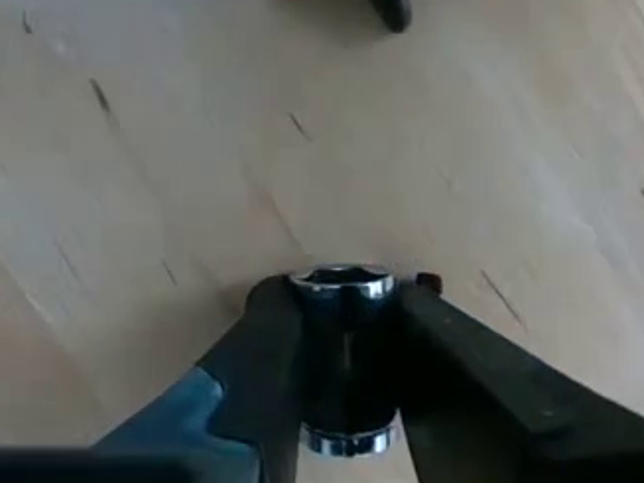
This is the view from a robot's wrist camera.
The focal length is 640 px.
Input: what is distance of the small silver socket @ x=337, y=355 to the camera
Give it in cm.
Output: 9 cm
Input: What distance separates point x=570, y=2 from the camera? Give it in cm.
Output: 9 cm
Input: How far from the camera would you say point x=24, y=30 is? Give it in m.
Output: 0.09 m
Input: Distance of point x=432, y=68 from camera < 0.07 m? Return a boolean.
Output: False
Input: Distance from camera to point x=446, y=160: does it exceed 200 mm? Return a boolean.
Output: False
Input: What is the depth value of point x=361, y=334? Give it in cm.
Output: 9 cm
